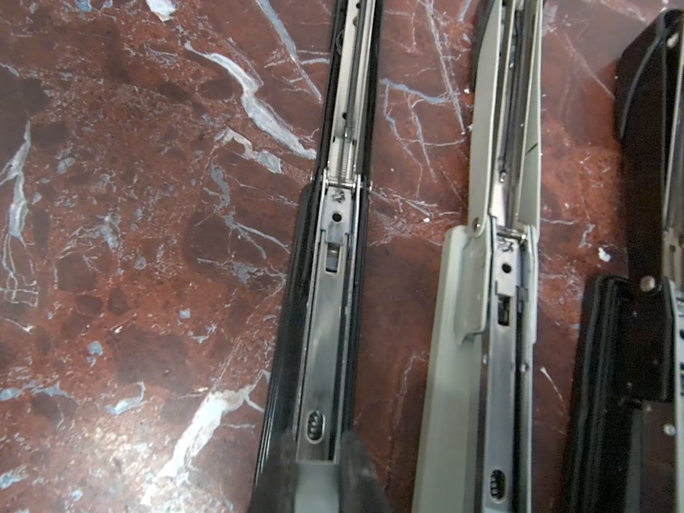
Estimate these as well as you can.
Using depth, how far is the spot at pixel (537, 444) from the spot at pixel (409, 430)? Report lengths in inches. Tell me briefly.
I'd say 2.1 inches.
The spot at pixel (246, 43) and the spot at pixel (348, 253): which of them is farther from the lens? Tell me briefly.
I'd go with the spot at pixel (246, 43).
Is the spot at pixel (227, 482) less than 4 inches from the camera? Yes or no?
No.
Estimate depth: the spot at pixel (132, 258). Report lengths in inches. Tell me briefly.
I'd say 6.2 inches.
